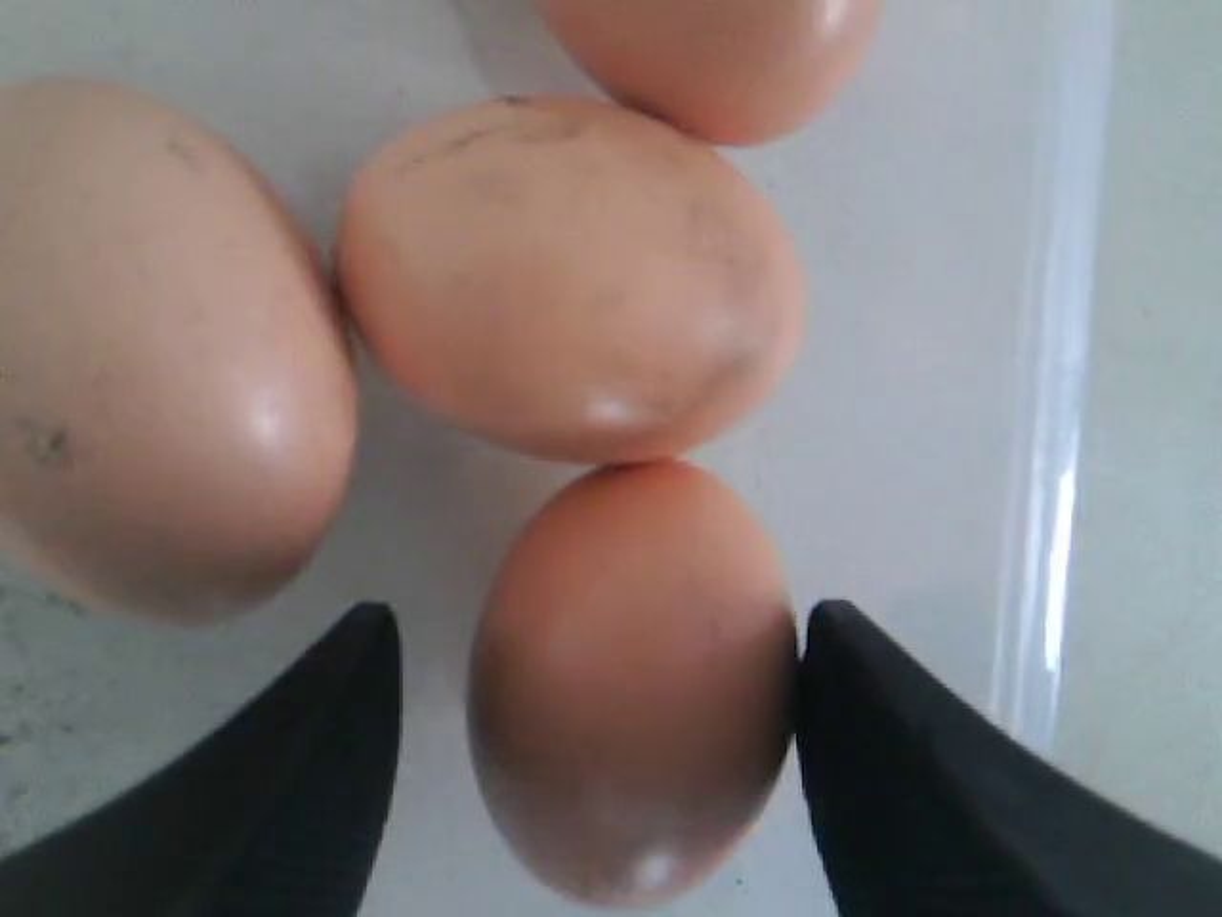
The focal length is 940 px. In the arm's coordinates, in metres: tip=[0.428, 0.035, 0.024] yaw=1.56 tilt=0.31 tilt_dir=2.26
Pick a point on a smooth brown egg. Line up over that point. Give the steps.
Smooth brown egg: pixel (566, 276)
Spot straight below the gripper: (604, 668)
Offset right in the image ≈ -0.010 m
Offset up in the image ≈ 0.049 m
Image right, in the arm's axes = (cos(yaw), sin(yaw)) = (cos(1.56), sin(1.56)) = (0.011, 1.000)
Image up, in the arm's axes = (-sin(yaw), cos(yaw)) = (-1.000, 0.011)
Move = offset right × image right + offset up × image up = -0.010 × (0.011, 1.000) + 0.049 × (-1.000, 0.011) = (-0.049, -0.009) m
New position = tip + move = (0.428, 0.035) + (-0.049, -0.009) = (0.379, 0.026) m
Length of the move = √((-0.049)² + (-0.009)²) = 0.050 m
Lined up already (within 0.02 m)? 0.050 ≥ 0.02, so no
